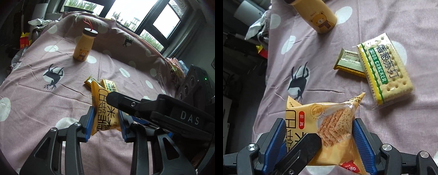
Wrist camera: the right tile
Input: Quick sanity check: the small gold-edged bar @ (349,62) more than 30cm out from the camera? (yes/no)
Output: No
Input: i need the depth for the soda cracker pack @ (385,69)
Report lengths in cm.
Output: The depth is 17.3cm.
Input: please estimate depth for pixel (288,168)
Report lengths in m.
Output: 0.078m or so.
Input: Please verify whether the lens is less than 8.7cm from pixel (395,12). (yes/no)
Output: No
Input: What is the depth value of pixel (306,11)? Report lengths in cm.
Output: 27.3cm, roughly.
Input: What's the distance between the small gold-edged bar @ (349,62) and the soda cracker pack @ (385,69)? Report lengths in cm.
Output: They're about 7.0cm apart.
